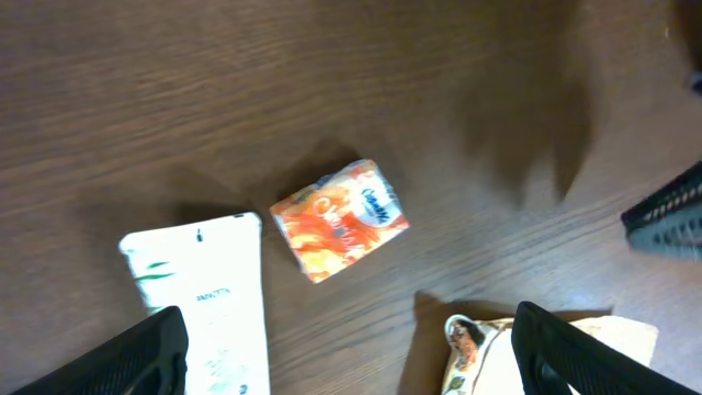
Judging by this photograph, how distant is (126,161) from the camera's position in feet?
0.669

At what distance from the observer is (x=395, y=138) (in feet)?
0.840

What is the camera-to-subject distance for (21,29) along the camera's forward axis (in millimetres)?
183

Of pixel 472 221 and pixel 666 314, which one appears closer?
pixel 472 221

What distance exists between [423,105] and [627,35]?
0.722 ft

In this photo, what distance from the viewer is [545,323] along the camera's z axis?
0.270 feet

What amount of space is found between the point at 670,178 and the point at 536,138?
0.179 metres

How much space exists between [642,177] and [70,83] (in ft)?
1.517

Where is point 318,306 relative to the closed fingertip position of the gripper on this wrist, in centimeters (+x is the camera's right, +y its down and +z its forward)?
(-2.2, 4.2, 15.4)

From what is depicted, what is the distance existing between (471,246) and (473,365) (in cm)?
9.1

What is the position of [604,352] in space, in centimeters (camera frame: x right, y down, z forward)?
(5.1, 3.1, 7.1)

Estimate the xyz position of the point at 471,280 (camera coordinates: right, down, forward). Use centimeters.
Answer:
(9.7, 6.7, 28.9)

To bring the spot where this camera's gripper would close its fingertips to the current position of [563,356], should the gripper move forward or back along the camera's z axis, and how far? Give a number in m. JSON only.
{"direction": "back", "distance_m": 0.022}

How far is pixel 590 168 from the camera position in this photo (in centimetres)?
32.0

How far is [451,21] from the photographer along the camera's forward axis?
261 mm

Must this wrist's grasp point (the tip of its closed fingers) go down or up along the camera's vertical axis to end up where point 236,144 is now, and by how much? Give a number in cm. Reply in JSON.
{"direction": "up", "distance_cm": 6.7}

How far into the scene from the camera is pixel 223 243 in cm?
20.8

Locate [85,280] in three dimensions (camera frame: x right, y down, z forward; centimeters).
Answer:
(-15.4, 4.7, 20.3)

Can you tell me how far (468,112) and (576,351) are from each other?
0.229 m

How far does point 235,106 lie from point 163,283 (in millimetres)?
110

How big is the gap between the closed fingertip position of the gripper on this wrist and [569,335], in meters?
0.052

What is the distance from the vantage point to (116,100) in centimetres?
20.0

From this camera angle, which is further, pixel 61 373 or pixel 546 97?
pixel 546 97

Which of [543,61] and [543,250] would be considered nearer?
[543,61]

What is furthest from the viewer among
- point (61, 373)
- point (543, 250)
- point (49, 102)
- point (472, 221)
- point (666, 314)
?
point (666, 314)

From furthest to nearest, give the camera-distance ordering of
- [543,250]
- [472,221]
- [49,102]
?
[543,250] > [472,221] > [49,102]

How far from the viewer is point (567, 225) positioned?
317mm
